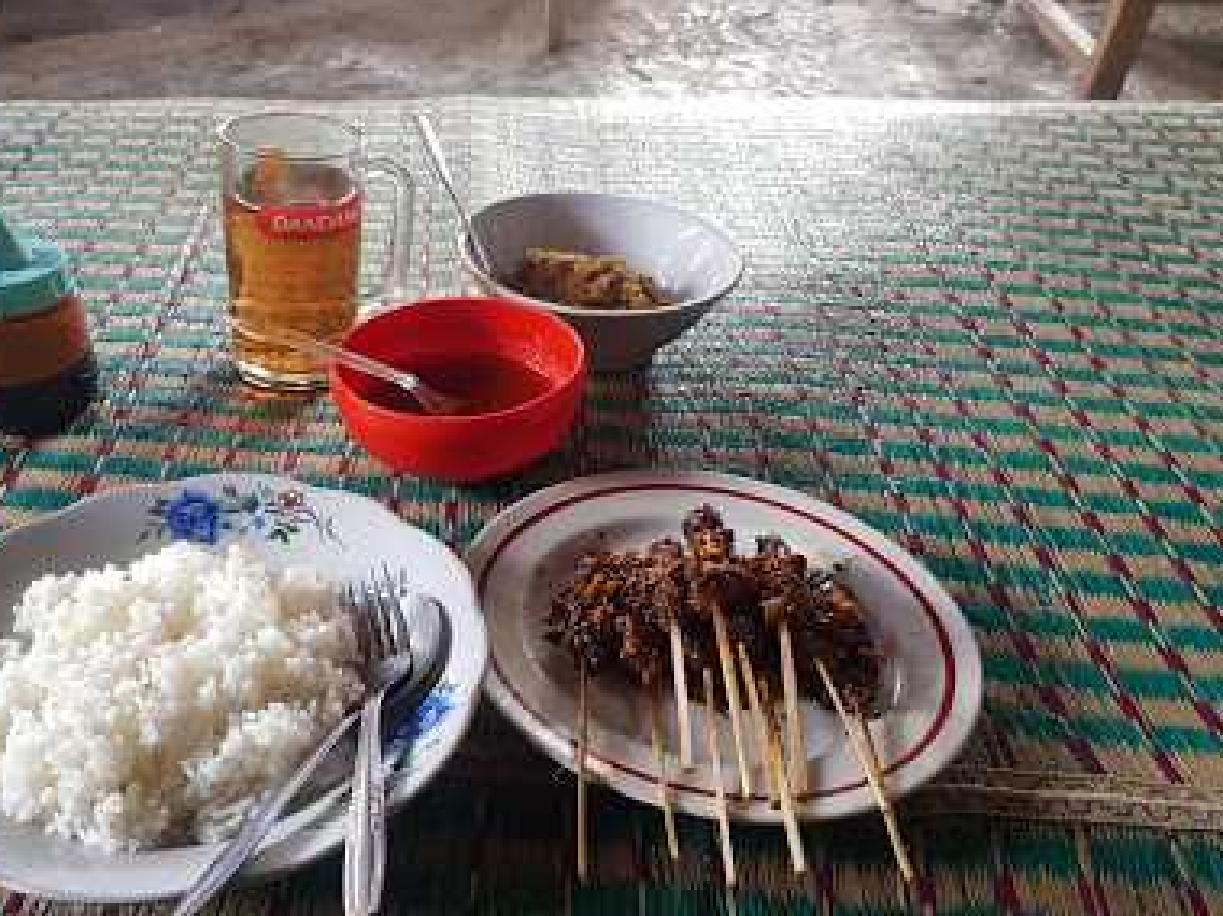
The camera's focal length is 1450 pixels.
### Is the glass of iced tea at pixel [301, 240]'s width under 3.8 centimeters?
No.

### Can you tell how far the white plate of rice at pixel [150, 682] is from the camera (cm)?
Approximately 49.0 centimeters.

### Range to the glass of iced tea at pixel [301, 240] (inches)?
About 27.0 inches from the camera.

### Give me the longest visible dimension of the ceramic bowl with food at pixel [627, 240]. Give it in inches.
Best guess, 5.7 inches.

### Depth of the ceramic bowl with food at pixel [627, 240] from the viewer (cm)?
That's 79.3 centimeters.

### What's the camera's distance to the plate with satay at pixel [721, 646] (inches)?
Roughly 20.7 inches from the viewpoint.

